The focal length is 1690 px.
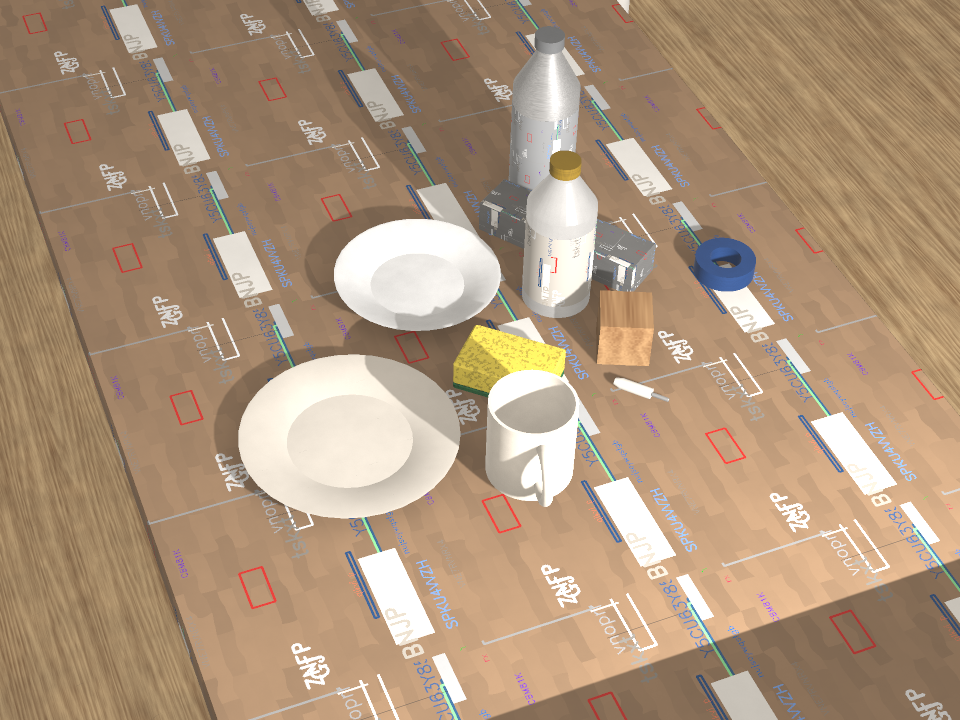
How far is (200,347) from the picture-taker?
165.1 cm

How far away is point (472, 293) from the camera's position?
5.582 ft

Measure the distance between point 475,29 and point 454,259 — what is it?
426mm

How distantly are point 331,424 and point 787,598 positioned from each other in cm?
44.5

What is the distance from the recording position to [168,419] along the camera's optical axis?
1583 millimetres

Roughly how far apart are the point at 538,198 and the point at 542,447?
273mm

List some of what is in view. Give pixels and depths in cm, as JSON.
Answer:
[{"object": "plug", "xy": [637, 389], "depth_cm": 161.2}, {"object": "bottle", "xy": [559, 240], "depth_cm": 162.0}]

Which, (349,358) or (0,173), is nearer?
(349,358)

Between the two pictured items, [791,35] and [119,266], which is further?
[791,35]

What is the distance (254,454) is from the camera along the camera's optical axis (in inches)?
60.54

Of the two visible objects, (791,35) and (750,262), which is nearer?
(750,262)

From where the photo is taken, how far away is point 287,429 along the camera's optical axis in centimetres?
157.1

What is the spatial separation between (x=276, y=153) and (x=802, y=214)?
4.307 feet

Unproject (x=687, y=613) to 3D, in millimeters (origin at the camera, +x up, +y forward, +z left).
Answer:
(-215, 1439, -176)

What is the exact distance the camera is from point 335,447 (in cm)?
155.8

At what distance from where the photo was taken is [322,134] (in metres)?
1.894

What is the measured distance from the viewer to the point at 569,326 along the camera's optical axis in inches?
66.31

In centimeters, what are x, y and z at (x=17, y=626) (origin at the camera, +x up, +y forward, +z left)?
(-35.8, 227.6, 62.1)
